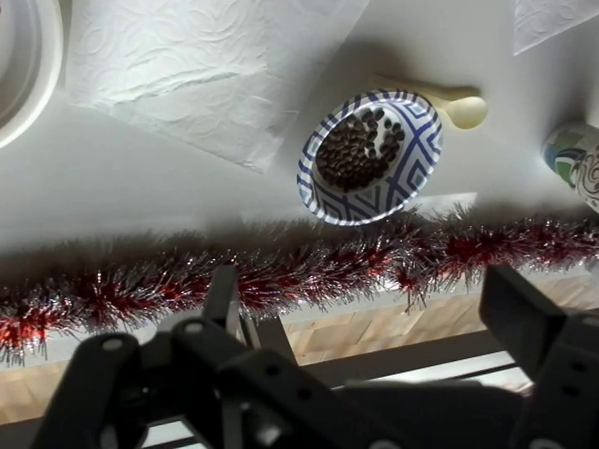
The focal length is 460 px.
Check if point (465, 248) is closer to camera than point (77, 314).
No.
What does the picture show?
A black gripper is over the edge of a white table with a patterned bowl of small dark brown pieces, a pale spoon, paper towels, part of a white plate, a patterned cup and a strip of shiny tinsel.
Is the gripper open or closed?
The gripper is open.
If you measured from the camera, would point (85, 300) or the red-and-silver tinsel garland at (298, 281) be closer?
The closer one is point (85, 300).
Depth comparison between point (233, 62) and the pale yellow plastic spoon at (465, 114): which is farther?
The pale yellow plastic spoon at (465, 114), by depth.
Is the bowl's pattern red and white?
No, the bowl's pattern is blue and white.
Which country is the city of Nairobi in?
Nairobi is in Kenya.
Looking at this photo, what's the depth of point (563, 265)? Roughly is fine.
26 in or so.
